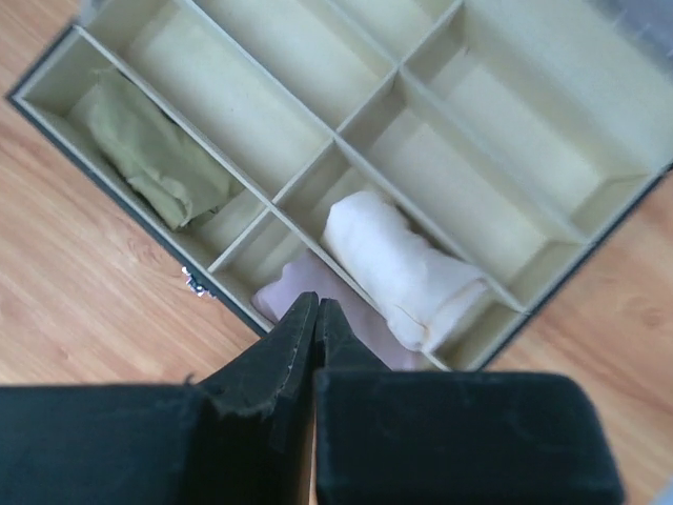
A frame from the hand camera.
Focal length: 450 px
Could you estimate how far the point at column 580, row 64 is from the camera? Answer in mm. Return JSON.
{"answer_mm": 274}

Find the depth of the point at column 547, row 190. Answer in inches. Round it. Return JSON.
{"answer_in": 13}

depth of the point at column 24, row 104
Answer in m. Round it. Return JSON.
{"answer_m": 0.28}

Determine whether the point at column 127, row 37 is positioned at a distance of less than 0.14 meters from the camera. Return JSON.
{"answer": false}

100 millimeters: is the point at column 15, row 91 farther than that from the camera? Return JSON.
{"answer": true}

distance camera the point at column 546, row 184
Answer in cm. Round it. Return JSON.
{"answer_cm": 32}

